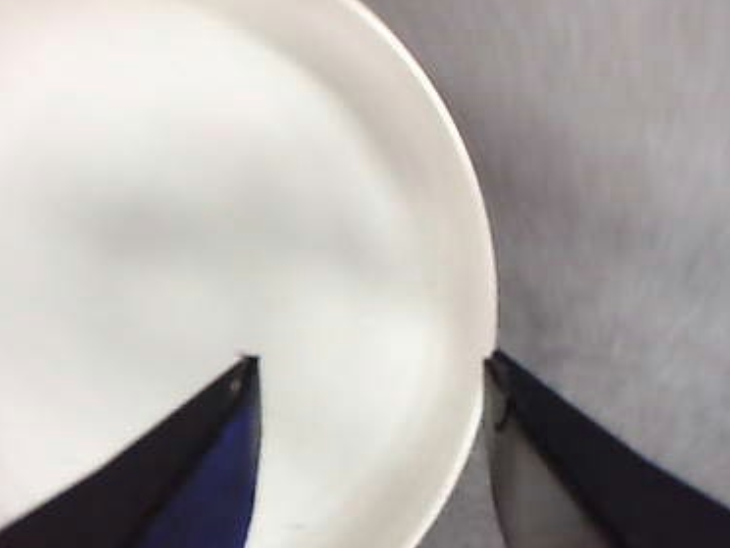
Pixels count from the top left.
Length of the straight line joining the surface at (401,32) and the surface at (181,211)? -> roughly 8.8 cm
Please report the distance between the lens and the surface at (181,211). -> Somewhere near 27.9 cm.
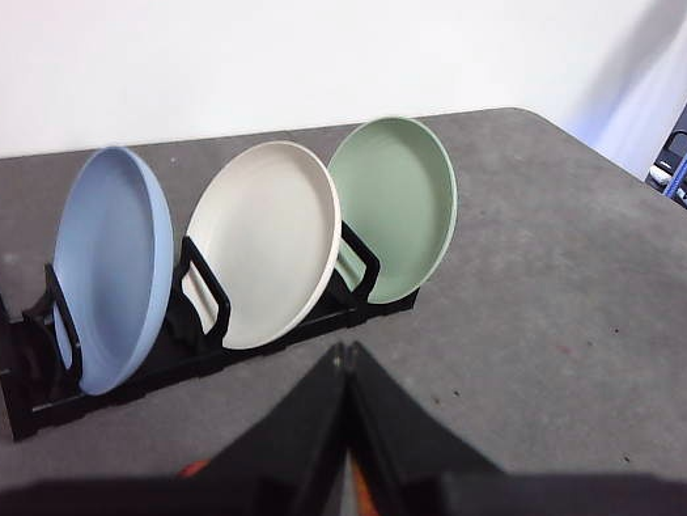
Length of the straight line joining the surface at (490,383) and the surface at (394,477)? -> roughly 55.4 cm
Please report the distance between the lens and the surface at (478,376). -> Somewhere near 60.8 cm.
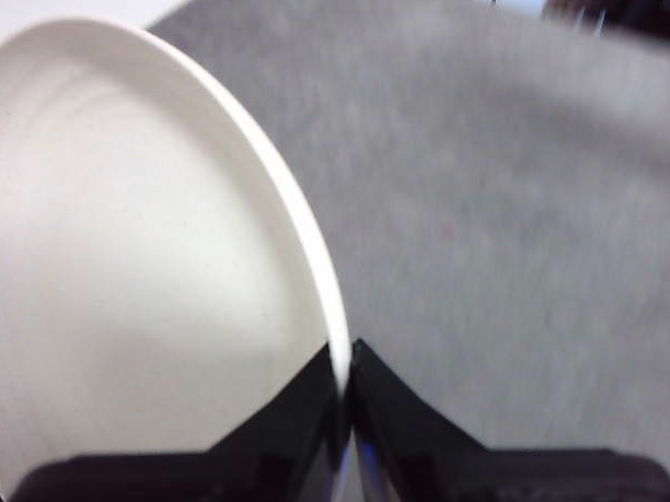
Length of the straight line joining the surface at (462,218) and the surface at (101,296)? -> roughly 41.7 cm
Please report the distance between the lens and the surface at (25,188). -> Somewhere near 18.0 cm.
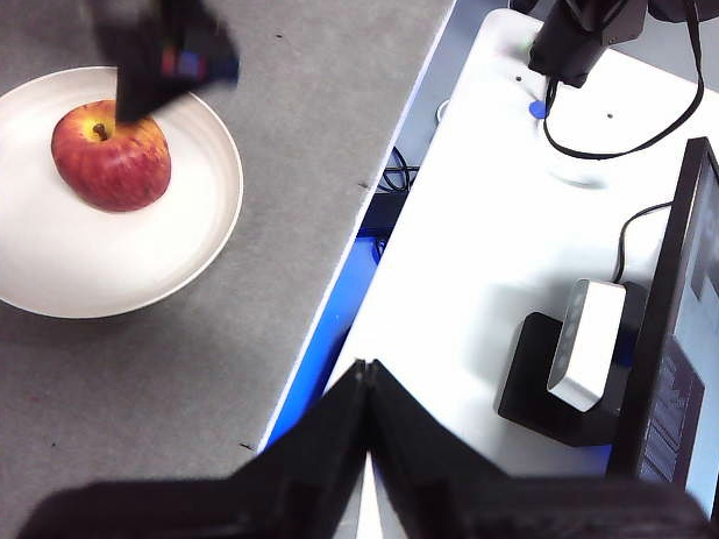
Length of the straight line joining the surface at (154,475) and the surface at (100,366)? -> roughly 8.2 cm
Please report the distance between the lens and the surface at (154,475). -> Somewhere near 34.8 cm.
